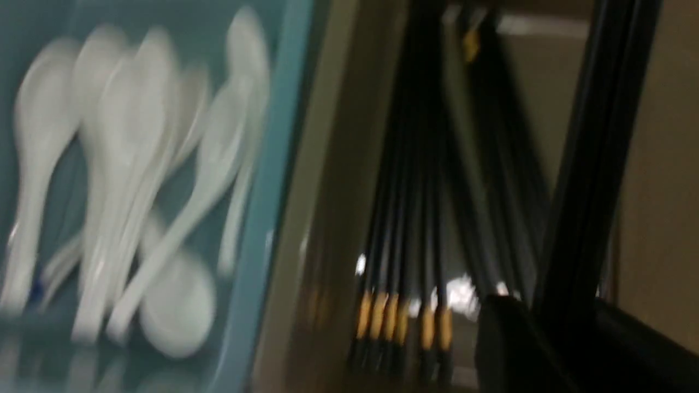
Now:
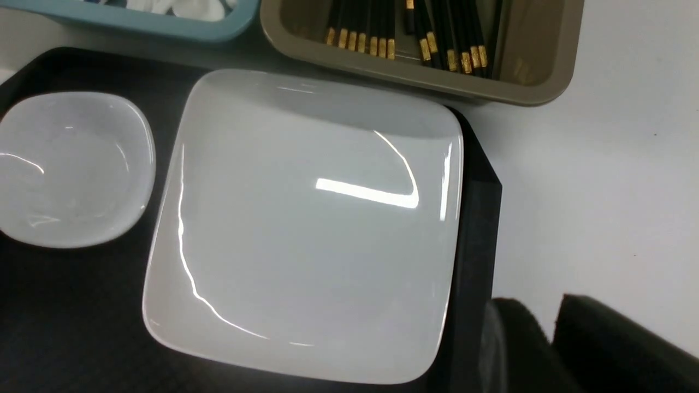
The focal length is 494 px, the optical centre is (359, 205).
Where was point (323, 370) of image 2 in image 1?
out of view
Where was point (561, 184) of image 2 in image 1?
out of view
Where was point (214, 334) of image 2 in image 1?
out of view
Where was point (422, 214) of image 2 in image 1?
out of view
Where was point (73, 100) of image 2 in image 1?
out of view
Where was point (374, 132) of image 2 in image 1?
out of view
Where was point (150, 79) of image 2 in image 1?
out of view
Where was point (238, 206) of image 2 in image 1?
out of view
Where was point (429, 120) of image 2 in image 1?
out of view
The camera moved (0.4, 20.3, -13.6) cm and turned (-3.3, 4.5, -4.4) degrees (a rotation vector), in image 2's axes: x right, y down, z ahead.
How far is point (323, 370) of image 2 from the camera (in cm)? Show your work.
Match in image 1: out of view, so can't triangulate
Depth by eye ~ 37.8 cm
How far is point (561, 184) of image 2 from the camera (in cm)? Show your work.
Match in image 1: out of view, so can't triangulate
Depth by eye ~ 43.5 cm
